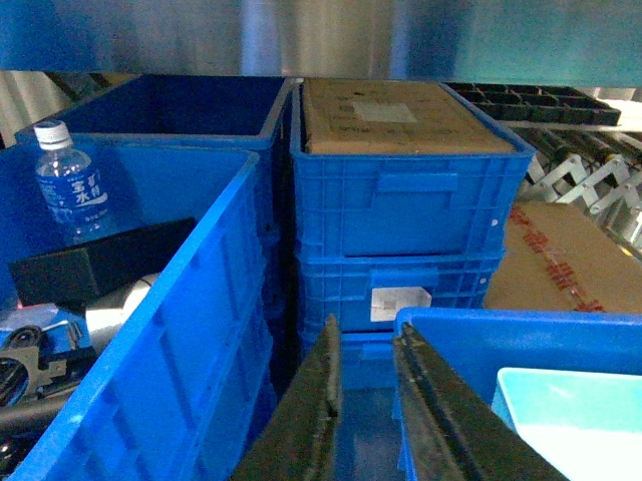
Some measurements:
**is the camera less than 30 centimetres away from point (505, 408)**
no

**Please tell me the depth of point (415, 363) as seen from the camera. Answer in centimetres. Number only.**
8.2

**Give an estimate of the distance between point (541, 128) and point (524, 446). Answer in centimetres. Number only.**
122.9

